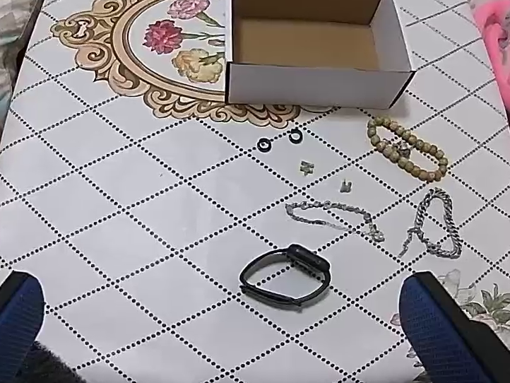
- the cardboard box vs the black smartwatch farther: the cardboard box
- required jaw opening for the black smartwatch: 5 centimetres
- the black smartwatch longest visible dimension: 8 centimetres
